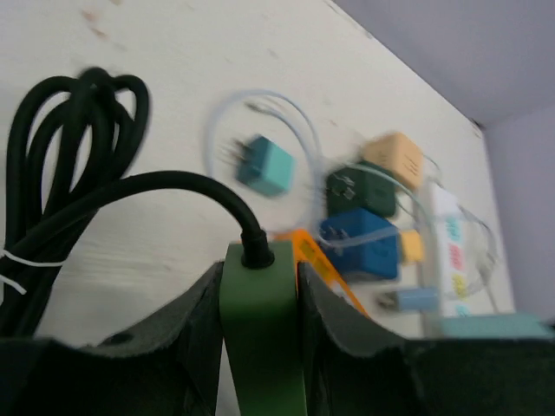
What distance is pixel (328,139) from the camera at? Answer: ~40.2 centimetres
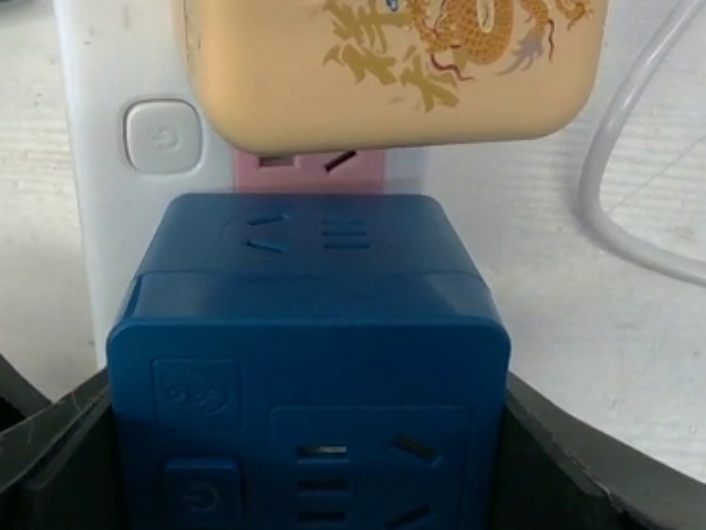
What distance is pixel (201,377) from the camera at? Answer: ~10.6 centimetres
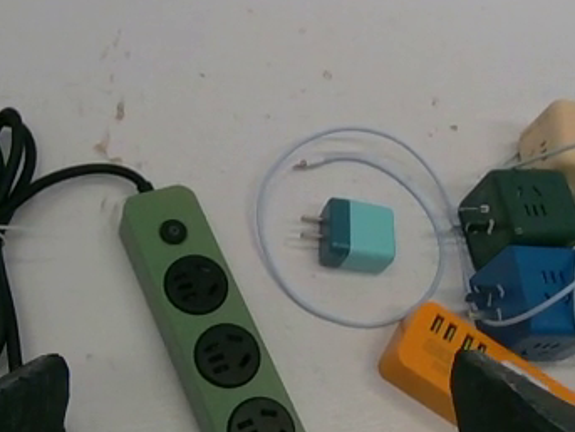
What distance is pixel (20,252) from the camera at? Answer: ~38.5 centimetres
